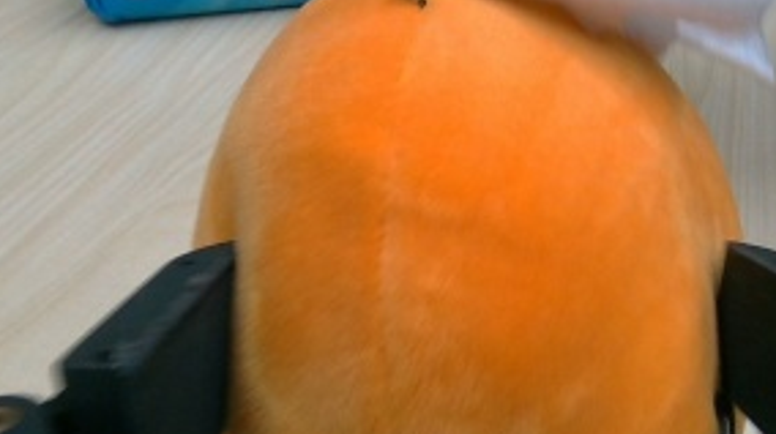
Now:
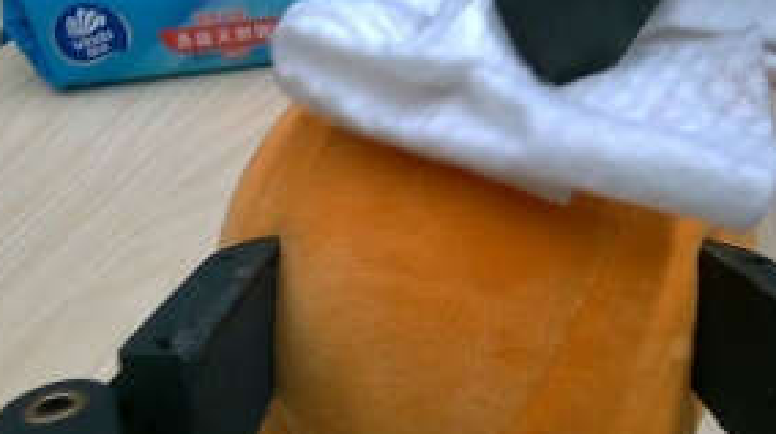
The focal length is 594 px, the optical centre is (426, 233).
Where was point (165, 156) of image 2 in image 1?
[220, 86]
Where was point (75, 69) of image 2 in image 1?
[126, 1]
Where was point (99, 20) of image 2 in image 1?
out of view
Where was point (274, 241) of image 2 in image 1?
on the gripper
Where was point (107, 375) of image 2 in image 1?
hidden
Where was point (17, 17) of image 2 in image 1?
out of view
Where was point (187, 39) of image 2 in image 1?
out of view
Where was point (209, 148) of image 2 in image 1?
hidden
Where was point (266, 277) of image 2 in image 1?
on the gripper
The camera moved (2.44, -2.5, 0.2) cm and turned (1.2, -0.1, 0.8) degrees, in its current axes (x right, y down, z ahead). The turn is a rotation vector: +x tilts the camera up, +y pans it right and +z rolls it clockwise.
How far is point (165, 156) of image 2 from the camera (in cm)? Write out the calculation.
In image 1: (220, 86)
Lens distortion: small
With the camera's turn undone = (220, 86) rotated by (-1.2, 0.1, -0.8) degrees = (220, 102)
Parallax in x = 220 - 165 = 55 px
Pixels from centre = 220 - 426 = -206 px
Depth = (focal length · move right - pixels from centre · move ahead) / parallax = (594 · 2.44 - (-206) · 0.2) / 55 = (1449.36 - (-41.2)) / 55 = 1490.56 / 55 = 27.1 cm
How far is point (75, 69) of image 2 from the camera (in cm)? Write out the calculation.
In image 1: (126, 1)
Lens distortion: small
With the camera's turn undone = (126, 1) rotated by (-1.2, 0.1, -0.8) degrees = (127, 20)
Parallax in x = 127 - 75 = 52 px
Pixels from centre = 127 - 426 = -299 px
Depth = (focal length · move right - pixels from centre · move ahead) / parallax = (594 · 2.44 - (-299) · 0.2) / 52 = (1449.36 - (-59.8)) / 52 = 1509.16 / 52 = 29.0 cm
